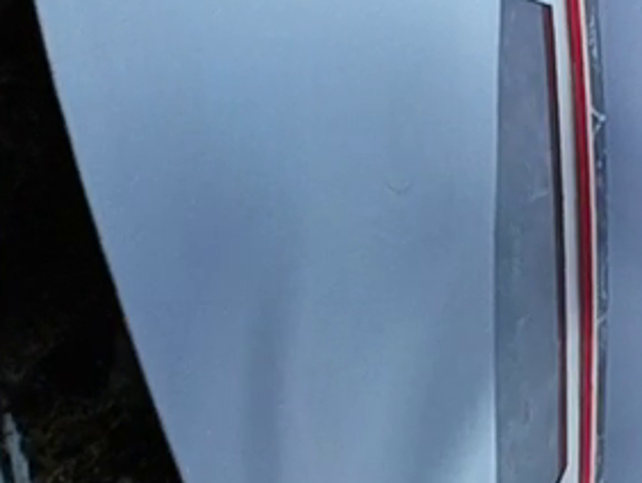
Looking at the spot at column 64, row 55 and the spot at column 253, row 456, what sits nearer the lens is the spot at column 64, row 55.
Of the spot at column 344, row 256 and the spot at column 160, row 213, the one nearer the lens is the spot at column 160, row 213.
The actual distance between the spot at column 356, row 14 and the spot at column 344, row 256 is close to 7cm.
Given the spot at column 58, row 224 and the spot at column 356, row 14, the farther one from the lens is the spot at column 356, row 14.
